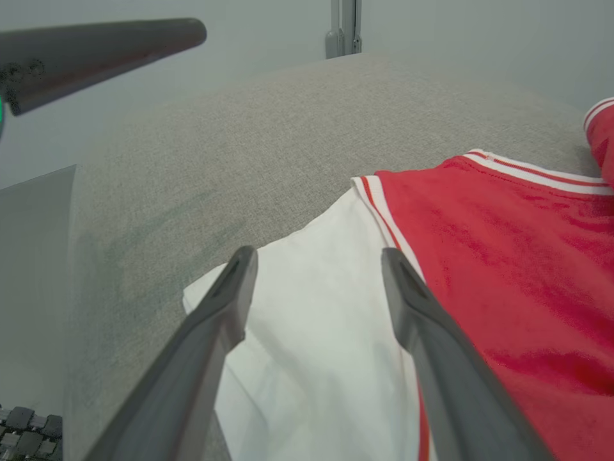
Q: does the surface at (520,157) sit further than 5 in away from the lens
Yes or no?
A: yes
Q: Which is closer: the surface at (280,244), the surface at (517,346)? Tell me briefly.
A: Closer: the surface at (517,346)
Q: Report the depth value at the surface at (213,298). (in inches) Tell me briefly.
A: Close to 3.3 in.
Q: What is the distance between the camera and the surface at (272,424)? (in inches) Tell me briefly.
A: Approximately 5.0 in.
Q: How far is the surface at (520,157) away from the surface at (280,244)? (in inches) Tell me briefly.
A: Around 7.5 in.
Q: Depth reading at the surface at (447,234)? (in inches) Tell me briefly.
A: 7.1 in.
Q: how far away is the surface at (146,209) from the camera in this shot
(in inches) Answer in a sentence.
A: The camera is 8.9 in from the surface at (146,209).
